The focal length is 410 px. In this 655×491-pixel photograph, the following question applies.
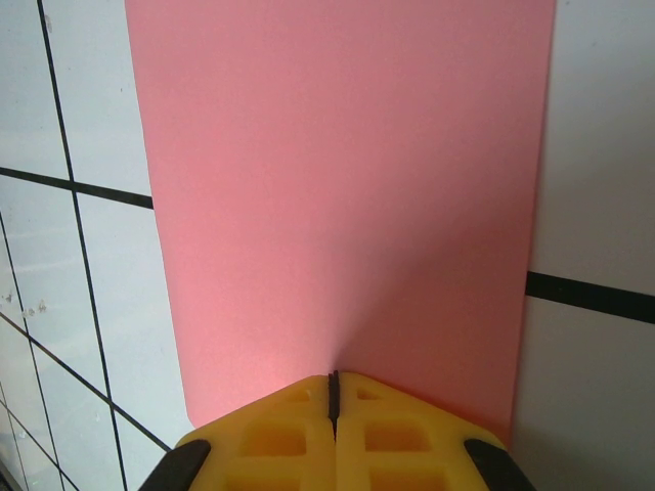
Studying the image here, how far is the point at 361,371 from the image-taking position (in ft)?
0.294

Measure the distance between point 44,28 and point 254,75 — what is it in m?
0.105

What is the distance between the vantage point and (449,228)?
0.070m

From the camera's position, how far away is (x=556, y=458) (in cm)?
6.8

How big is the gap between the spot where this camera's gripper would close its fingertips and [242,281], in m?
0.038

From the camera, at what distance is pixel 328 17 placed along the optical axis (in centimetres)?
7.4

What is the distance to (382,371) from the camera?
0.283 ft

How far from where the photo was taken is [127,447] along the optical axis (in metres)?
0.186

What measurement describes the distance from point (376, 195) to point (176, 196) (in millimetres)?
65

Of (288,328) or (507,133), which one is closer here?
(507,133)

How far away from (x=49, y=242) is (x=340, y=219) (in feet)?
0.544

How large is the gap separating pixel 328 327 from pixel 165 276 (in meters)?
0.065

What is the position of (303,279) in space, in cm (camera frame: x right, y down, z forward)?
(-0.5, 0.7, 9.3)

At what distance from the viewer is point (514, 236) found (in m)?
0.064

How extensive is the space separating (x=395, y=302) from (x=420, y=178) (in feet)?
0.081

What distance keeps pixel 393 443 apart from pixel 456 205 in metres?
0.044

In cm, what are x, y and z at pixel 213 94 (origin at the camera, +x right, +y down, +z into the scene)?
(-2.7, -3.7, 9.7)

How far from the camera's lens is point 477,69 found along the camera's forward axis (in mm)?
61

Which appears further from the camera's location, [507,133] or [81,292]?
[81,292]

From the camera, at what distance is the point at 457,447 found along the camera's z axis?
0.061 meters

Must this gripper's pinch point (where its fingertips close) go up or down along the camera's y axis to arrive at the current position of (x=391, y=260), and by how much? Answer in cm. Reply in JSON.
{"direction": "up", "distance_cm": 3.2}

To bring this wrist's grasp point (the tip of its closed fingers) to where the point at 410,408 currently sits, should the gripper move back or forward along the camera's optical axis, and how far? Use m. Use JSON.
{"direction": "back", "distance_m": 0.020}

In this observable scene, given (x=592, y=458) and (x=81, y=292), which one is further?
(x=81, y=292)

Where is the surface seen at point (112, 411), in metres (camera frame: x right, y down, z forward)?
(-0.101, 0.076, 0.187)

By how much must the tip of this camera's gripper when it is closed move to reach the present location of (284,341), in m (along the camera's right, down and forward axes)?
(-0.013, -0.011, 0.010)

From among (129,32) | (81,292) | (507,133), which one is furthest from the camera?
(81,292)

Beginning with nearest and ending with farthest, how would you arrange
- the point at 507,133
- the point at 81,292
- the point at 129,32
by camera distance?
1. the point at 507,133
2. the point at 129,32
3. the point at 81,292
